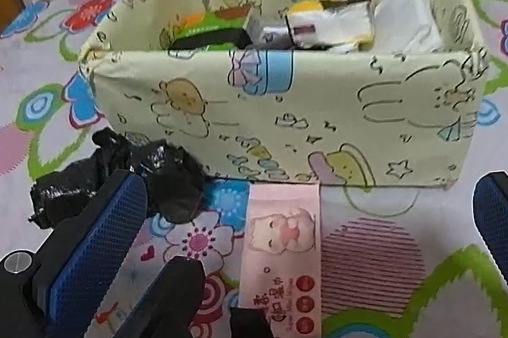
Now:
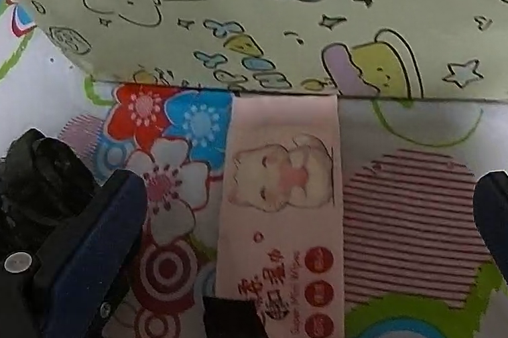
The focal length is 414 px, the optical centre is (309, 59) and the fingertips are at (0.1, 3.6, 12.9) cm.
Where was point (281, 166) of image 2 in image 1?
[282, 227]
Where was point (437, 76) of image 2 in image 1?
[382, 171]
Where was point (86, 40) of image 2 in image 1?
[151, 141]
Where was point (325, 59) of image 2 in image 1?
[310, 161]
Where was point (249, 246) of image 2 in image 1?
[261, 275]
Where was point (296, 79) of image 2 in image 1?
[292, 173]
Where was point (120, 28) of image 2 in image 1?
[178, 137]
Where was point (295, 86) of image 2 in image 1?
[291, 177]
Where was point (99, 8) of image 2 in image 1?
[166, 124]
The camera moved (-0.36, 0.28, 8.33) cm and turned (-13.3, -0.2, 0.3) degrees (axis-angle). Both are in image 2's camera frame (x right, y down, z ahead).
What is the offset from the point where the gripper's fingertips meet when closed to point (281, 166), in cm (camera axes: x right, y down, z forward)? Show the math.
In image 1: (282, 227)
Lens distortion: too large to triangulate
Depth by eye ~ 13.5 cm
Right of the camera = (x - centre x) * depth / focal length = (281 - 309) * 13.5 / 414 = -0.9 cm
Down from the camera = (y - centre y) * depth / focal length = (166 - 59) * 13.5 / 414 = 3.5 cm
From the fingertips = (right, down, depth) - fingertips = (-0.9, 3.5, 13.5) - (0.1, 3.6, 12.9) = (-1.0, -0.1, 0.6) cm
Would the fingertips close on that exact spot? maybe
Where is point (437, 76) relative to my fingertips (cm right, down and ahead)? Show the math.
In image 1: (382, 171)
Lens distortion: small
Corrected for the turn = (382, 171) rotated by (13.3, 0.2, -0.3) degrees = (381, 72)
Shift in x = 381 - 437 = -56 px
Pixels from centre = 381 - 309 = 72 px
Depth = (focal length * move right - pixels from centre * move ahead) / shift = (414 * (-0.36) - 72 * 8.33) / (-56) = (-149.04 - 599.76) / (-56) = -748.8 / (-56) = 13.4 cm
Right of the camera ~ 4.3 cm
Down from the camera ~ 0.6 cm
From the fingertips = (right, down, depth) - fingertips = (4.3, 0.6, 13.4) - (0.1, 3.6, 12.9) = (4.2, -3.0, 0.5) cm
Would the fingertips close on that exact spot? no
